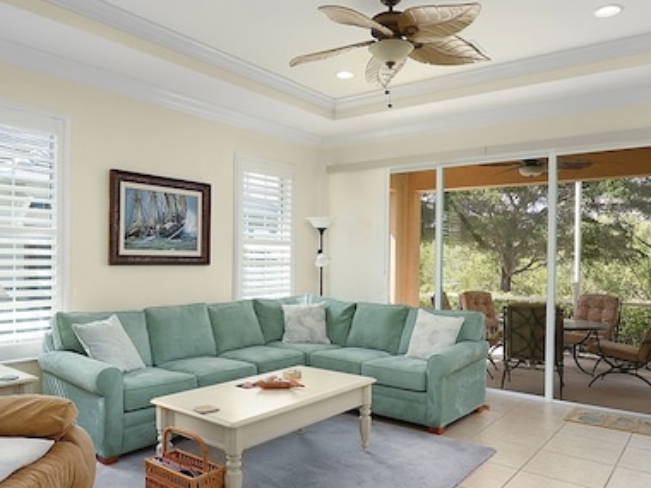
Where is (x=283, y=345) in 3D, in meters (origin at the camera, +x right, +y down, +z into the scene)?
(-0.41, 0.98, 5.31)

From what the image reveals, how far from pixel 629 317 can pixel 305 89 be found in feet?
11.6

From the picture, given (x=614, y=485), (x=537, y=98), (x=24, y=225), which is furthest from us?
(x=537, y=98)

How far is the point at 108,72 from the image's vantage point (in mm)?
4379

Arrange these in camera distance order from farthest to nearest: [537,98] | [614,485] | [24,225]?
1. [537,98]
2. [24,225]
3. [614,485]

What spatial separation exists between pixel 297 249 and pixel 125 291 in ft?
7.53

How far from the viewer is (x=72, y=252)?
13.6 feet

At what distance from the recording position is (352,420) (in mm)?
4493

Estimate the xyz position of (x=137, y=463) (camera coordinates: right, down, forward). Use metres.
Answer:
(-1.20, 1.40, 3.41)

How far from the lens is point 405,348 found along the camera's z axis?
16.7 ft

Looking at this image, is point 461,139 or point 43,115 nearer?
point 43,115

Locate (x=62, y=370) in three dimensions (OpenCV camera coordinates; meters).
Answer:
(-1.75, 0.84, 3.56)

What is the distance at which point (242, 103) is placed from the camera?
524 centimetres

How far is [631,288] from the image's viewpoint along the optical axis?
4936 mm

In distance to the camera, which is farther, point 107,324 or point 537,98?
point 537,98

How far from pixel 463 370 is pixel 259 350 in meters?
1.78

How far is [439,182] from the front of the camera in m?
5.97

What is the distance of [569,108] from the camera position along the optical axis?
5140 millimetres

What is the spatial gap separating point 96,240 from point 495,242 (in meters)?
3.74

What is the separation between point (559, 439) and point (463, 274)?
2077mm

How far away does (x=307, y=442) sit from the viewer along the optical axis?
3890mm

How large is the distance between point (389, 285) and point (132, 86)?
3352mm
